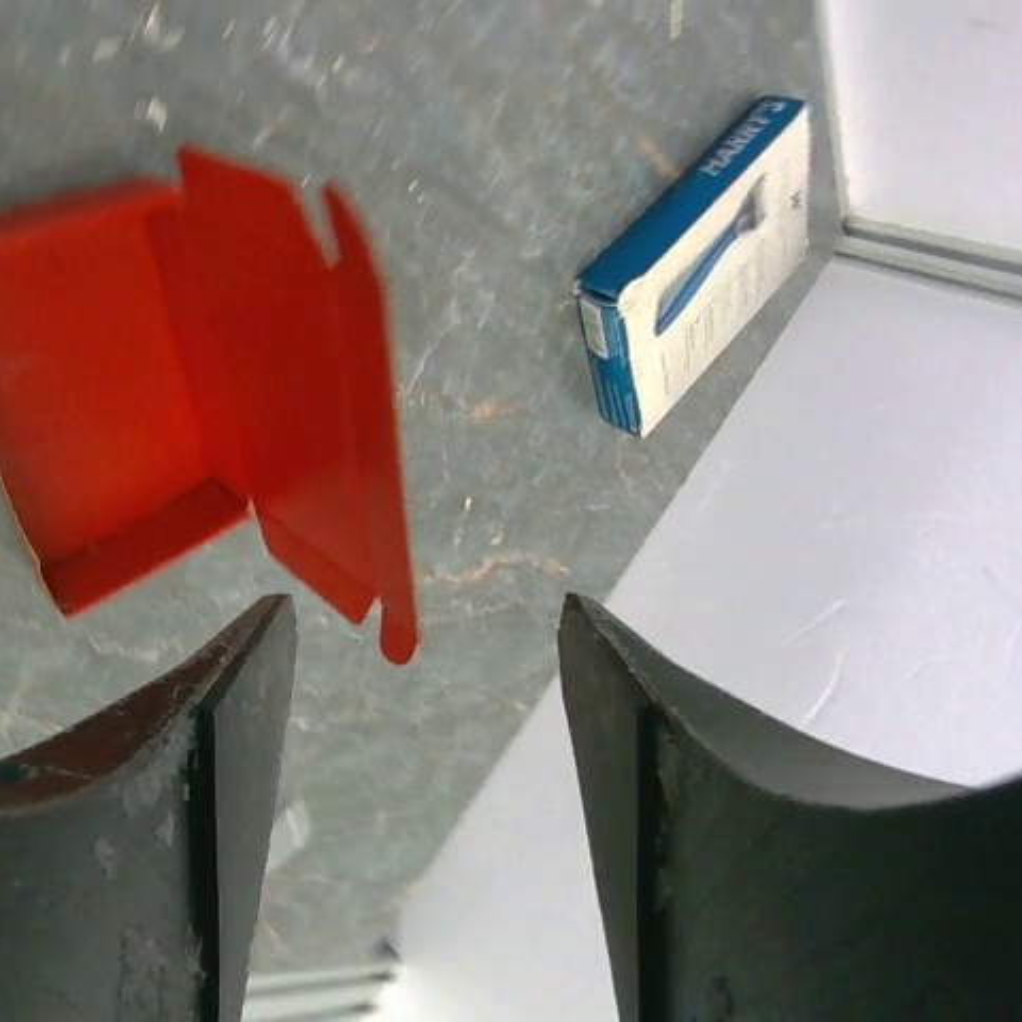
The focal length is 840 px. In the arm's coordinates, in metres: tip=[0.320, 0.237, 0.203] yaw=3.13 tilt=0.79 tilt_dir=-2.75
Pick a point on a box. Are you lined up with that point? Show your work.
Box: pixel (676, 288)
Spot straight below the gripper: (15, 325)
Error right in the image ≈ 0.339 m
Error up in the image ≈ -0.060 m (measured parallel to the ground, though from here the point appears above the landing spot)
Image right, in the arm's axes = (cos(yaw), sin(yaw)) = (cos(3.13), sin(3.13)) = (-1.000, 0.012)
Image up, in the arm's axes = (-sin(yaw), cos(yaw)) = (-0.012, -1.000)
Move = error right × image right + error up × image up = 0.339 × (-1.000, 0.012) + (-0.060) × (-0.012, -1.000) = (-0.338, 0.064) m
Goal = tip + move = (0.320, 0.237) + (-0.338, 0.064) = (-0.018, 0.301) m
Distance to move = √((-0.338)² + 0.064²) = 0.344 m
Lined up (within 0.02 m)? 0.344 ≥ 0.02, so no
